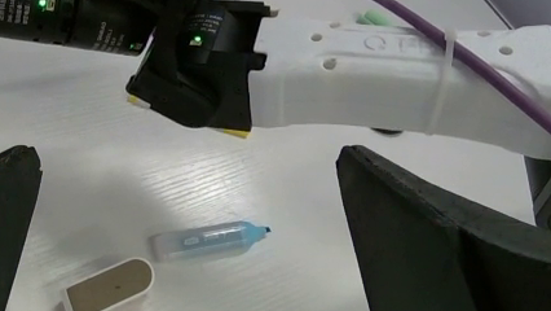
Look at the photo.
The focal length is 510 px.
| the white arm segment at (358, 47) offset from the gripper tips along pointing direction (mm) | 120 |
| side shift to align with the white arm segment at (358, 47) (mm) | right 92 |
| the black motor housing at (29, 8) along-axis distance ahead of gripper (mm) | 131 |
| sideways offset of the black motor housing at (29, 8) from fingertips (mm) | left 91 |
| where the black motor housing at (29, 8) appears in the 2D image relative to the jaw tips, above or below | above |
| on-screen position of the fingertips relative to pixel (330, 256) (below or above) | above |
